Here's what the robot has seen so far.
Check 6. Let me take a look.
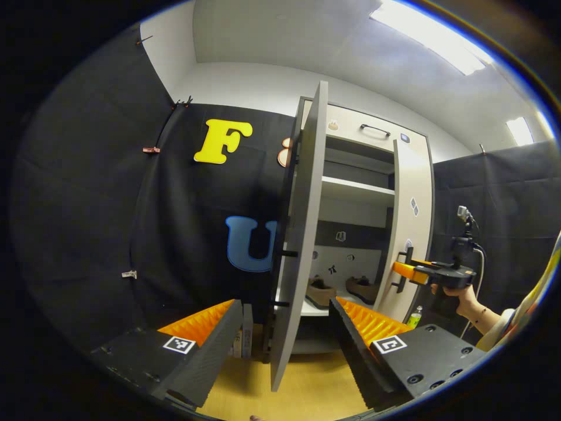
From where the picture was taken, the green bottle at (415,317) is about 61.2 centimetres away.
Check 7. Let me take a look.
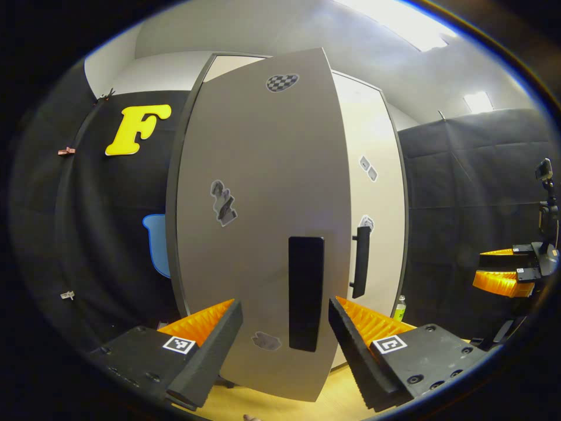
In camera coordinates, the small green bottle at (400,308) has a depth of 58.3 centimetres.
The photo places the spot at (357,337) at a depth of 7.5 centimetres.
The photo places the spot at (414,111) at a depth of 177.1 centimetres.
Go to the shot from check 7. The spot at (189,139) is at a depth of 31.1 centimetres.
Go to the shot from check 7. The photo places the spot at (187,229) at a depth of 29.3 centimetres.
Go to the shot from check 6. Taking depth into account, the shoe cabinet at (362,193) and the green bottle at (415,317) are 79.5 centimetres apart.
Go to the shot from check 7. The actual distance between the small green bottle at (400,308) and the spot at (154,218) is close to 117.6 centimetres.
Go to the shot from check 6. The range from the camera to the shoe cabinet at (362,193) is 62.3 centimetres.
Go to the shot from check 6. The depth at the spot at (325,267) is 77.9 centimetres.
